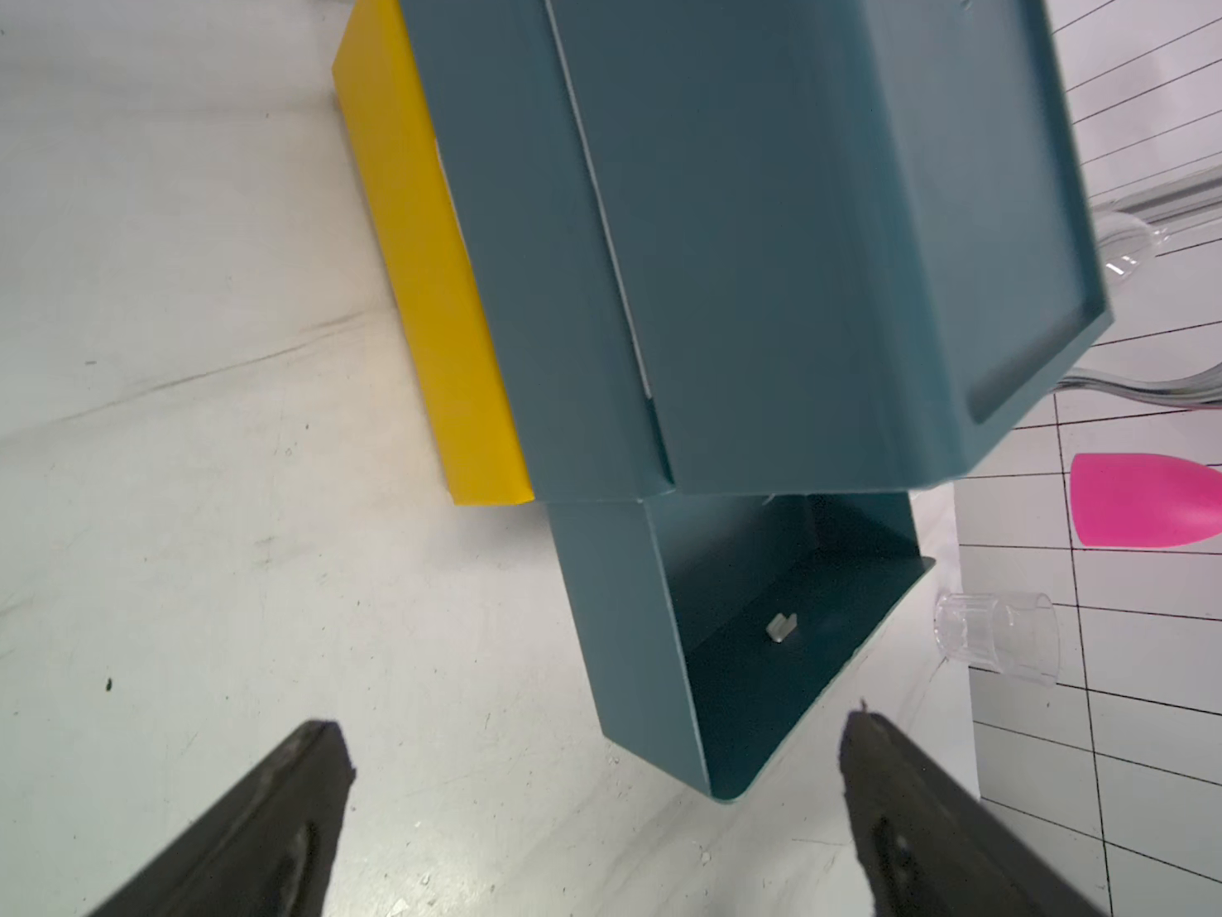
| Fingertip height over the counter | 182 mm |
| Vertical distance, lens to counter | 263 mm |
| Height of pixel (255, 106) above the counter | 0 mm |
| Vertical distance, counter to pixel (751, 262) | 194 mm |
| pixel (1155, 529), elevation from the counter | 187 mm |
